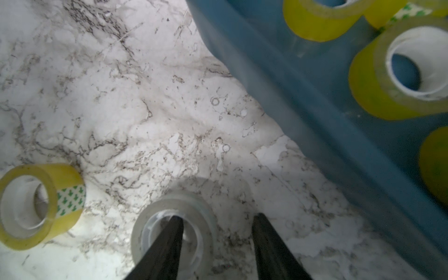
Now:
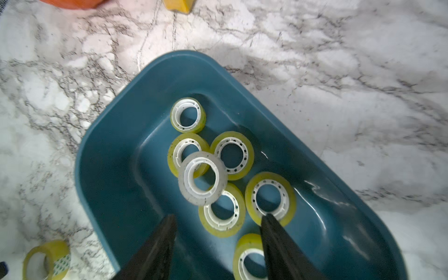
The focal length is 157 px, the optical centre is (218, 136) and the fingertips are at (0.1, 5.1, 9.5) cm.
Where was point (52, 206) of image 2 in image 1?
[44, 110]
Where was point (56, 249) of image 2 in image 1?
[58, 173]
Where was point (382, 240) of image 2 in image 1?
out of view
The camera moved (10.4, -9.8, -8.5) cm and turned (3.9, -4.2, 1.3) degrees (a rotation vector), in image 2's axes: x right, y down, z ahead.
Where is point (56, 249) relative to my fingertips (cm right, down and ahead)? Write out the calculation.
Match in image 1: (58, 173)
Lens distortion: small, but non-square pixels can throw off triangulation
Estimated depth ≈ 19.4 cm
Right of the camera ≈ -20.2 cm
Down from the camera ≈ 13.1 cm
From the fingertips = (right, down, depth) - fingertips = (-20.2, 13.1, 19.4) - (0.1, 5.1, 9.5) = (-20.3, 8.0, 9.9) cm
Is that point where the fingertips would close? no
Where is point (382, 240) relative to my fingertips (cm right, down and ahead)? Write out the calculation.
Match in image 1: out of view, so can't triangulate
Estimated depth ≈ 9.6 cm
Right of the camera ≈ 10.0 cm
Down from the camera ≈ 6.0 cm
From the fingertips = (right, down, depth) - fingertips = (10.0, 6.0, 9.6) - (0.1, 5.1, 9.5) = (9.9, 0.9, 0.1) cm
Is that point where the fingertips would close? no
